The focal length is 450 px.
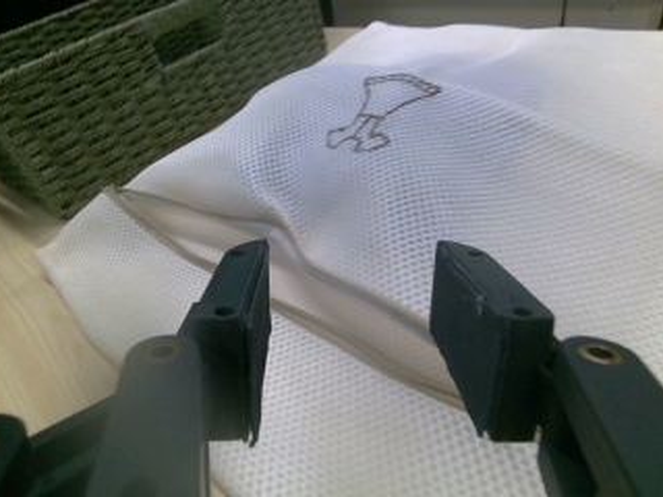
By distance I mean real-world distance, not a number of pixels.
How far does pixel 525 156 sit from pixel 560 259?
2.66 inches

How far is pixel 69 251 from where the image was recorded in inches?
13.07

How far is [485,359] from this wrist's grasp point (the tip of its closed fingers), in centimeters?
4.3

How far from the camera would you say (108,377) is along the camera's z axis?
242 mm

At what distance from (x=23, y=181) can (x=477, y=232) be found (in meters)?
0.37

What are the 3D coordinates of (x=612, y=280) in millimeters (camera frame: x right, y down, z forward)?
(124, 14, 203)

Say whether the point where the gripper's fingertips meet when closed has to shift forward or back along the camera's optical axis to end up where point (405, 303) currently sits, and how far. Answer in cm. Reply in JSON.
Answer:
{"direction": "forward", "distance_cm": 8.8}

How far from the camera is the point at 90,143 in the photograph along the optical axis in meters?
0.38

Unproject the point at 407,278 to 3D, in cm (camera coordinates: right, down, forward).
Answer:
(3.4, 1.4, 20.8)

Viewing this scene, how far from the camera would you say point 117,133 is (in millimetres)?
394

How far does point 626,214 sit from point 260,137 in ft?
0.69

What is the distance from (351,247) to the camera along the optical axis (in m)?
0.23

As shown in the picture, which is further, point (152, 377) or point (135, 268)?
point (135, 268)

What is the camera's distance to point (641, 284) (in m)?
0.20

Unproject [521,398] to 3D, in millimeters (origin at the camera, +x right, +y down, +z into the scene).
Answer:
(31, 25, 76)

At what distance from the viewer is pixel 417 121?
0.27 metres

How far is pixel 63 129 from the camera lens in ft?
1.18

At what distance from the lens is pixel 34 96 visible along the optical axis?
1.108ft

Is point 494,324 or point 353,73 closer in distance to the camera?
point 494,324

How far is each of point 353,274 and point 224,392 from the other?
0.482 ft

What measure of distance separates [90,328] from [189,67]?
27.4 cm

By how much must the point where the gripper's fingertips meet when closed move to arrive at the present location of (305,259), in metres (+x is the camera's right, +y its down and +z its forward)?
(-0.018, 0.000, 0.130)

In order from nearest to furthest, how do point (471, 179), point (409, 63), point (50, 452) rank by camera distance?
point (50, 452) < point (471, 179) < point (409, 63)

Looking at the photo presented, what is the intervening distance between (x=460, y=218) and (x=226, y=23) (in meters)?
0.35

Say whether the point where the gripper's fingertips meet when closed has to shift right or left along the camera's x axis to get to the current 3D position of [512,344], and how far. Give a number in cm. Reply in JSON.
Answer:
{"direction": "right", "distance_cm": 2.5}

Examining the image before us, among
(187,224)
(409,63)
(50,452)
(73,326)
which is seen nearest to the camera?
(50,452)

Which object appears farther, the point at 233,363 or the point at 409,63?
the point at 409,63
